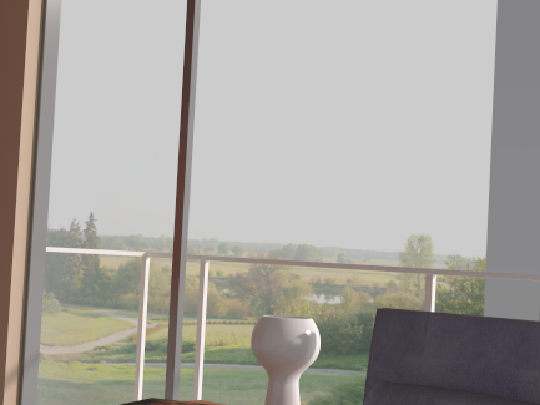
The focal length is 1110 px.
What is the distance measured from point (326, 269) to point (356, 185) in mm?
1858

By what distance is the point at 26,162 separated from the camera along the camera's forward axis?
5289 millimetres

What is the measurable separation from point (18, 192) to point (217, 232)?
17.2m

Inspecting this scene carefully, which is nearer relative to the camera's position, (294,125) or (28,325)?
(28,325)

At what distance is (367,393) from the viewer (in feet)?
11.2

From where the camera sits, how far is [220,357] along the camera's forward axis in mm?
22368

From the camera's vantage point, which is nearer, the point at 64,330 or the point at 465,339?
the point at 465,339

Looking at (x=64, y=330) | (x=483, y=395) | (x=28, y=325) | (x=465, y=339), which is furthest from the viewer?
(x=64, y=330)

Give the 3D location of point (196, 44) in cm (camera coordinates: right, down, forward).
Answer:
(-32, -68, 475)

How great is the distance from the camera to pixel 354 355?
75.0 feet

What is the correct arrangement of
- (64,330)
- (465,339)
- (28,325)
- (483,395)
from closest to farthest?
1. (483,395)
2. (465,339)
3. (28,325)
4. (64,330)

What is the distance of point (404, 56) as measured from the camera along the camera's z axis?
2328 centimetres

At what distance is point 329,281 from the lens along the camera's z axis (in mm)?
22817

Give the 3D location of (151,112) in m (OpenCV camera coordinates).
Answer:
(-2.40, -1.82, 22.31)

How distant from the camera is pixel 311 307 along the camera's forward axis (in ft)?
74.6

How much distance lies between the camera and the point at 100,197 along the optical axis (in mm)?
22066

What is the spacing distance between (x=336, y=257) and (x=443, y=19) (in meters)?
5.50

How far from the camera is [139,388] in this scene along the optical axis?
19.2 ft

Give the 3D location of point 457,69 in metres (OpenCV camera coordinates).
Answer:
(3.90, -2.79, 23.47)

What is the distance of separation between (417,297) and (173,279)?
18811 millimetres

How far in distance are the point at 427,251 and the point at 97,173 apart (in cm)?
698

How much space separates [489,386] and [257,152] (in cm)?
1958

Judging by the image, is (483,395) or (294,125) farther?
(294,125)
